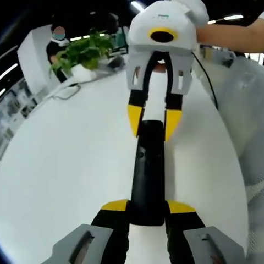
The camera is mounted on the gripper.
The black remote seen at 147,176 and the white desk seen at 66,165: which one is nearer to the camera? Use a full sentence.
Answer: For the black remote seen at 147,176 versus the white desk seen at 66,165, closer to the camera is the black remote.
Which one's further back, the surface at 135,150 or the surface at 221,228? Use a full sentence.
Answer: In terms of distance to the camera, between the surface at 135,150 and the surface at 221,228 the larger belongs to the surface at 135,150.
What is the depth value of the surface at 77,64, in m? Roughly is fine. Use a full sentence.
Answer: From the viewpoint of this photo, the surface at 77,64 is 0.47 m away.
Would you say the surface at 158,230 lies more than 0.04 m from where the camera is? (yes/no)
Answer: yes
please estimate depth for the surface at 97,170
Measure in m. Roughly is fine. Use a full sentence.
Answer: The camera depth at the surface at 97,170 is 0.19 m.
